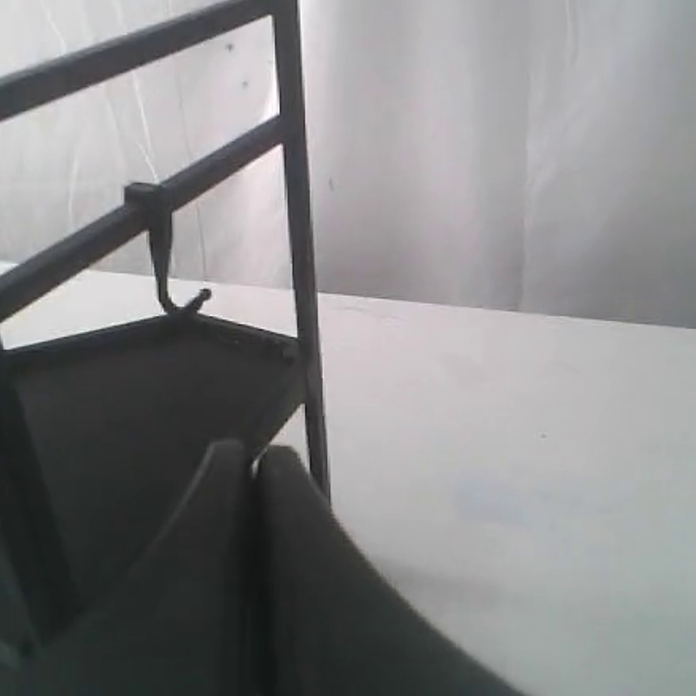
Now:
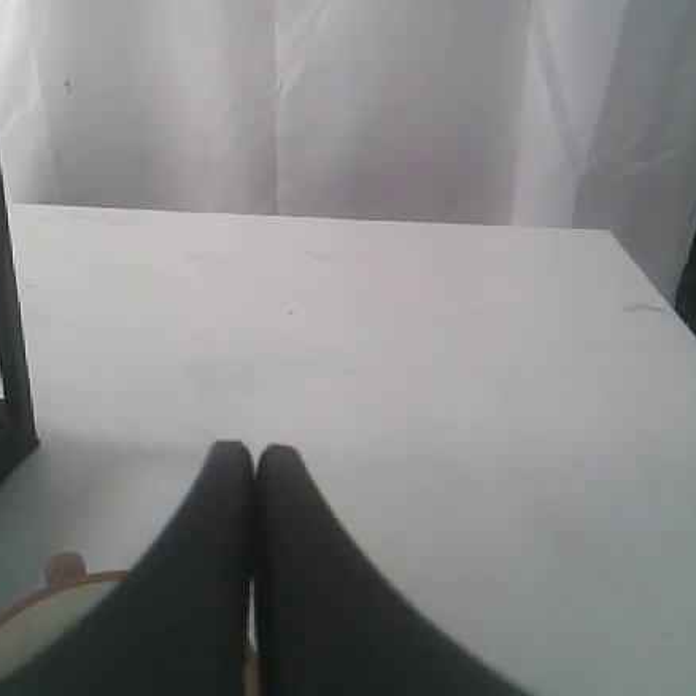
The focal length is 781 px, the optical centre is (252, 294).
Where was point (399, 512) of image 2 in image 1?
[641, 675]
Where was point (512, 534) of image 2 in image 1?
out of view
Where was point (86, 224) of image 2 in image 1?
[345, 314]
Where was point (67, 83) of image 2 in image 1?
[330, 181]
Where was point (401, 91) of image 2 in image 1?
[657, 195]
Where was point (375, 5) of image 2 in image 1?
[634, 117]
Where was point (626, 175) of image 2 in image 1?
out of view
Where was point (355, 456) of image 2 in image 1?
[600, 610]
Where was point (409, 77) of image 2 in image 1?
[666, 182]
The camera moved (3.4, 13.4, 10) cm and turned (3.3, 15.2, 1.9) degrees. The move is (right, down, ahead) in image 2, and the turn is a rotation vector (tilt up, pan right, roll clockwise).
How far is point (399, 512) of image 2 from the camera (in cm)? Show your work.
Match in image 1: (641, 675)
Lens distortion: small
Without the rotation = (641, 675) rotated by (-3.3, -15.2, -1.9) degrees = (427, 685)
Shift in y = 685 - 512 = 173 px
Pixels from centre = 685 - 294 = 391 px
Depth = (focal length * move down - pixels from centre * move ahead) / shift = (781 * 13.4 - 391 * 10) / 173 = (10465.4 - 3910) / 173 = 6555.4 / 173 = 37.9 cm
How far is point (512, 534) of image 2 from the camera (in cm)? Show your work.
Match in image 1: out of view, so can't triangulate
Depth ≈ 37.3 cm
